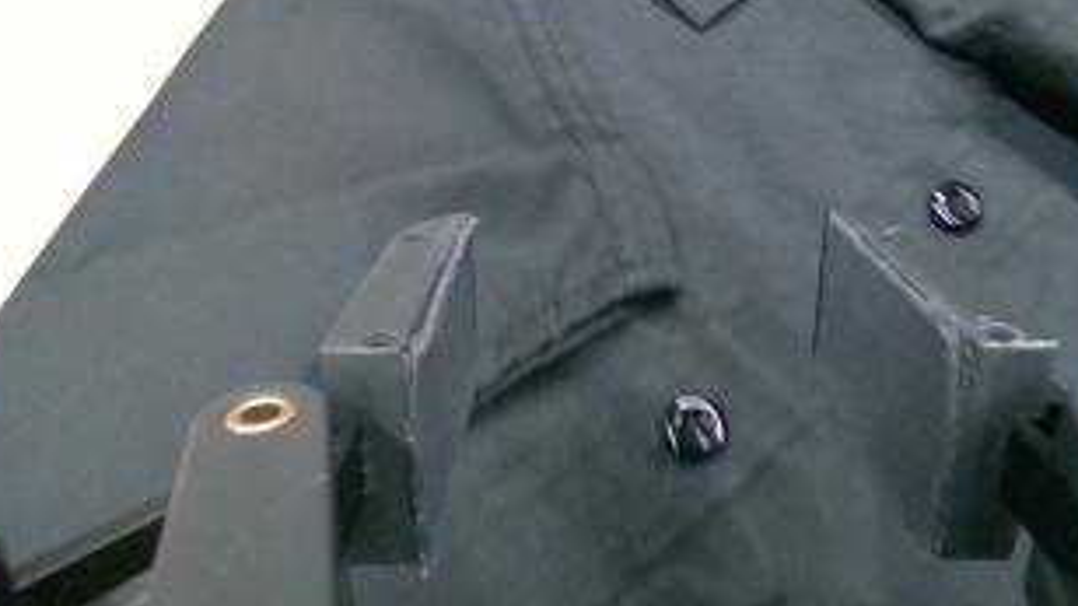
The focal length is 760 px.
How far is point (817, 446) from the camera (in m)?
0.14
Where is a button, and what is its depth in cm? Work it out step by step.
Position in the image: (694, 425)
Endpoints: (663, 429), (726, 429)
Apparent span = 726 − 663 = 63 px
Physical span ≈ 1.1 cm
Depth = focal length × physical span ÷ apparent span = 760 × 1.1 ÷ 63 = 13.3 cm
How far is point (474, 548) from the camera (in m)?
0.13
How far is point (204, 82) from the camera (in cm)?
17.5
